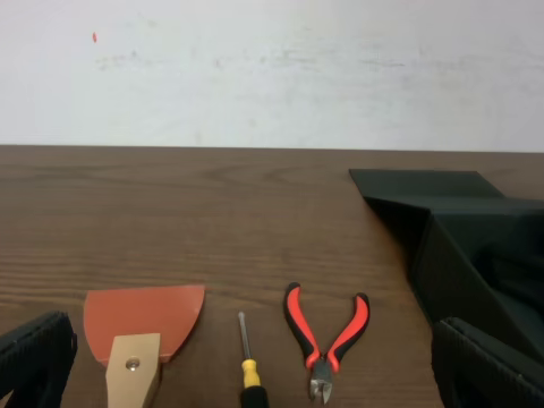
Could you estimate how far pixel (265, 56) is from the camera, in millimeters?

598 mm

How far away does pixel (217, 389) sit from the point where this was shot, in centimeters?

25.5 cm

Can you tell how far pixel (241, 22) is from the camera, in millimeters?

575 mm

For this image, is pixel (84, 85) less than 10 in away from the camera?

no

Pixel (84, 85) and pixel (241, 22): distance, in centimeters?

28.0 cm

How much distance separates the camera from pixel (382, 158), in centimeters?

61.8 cm

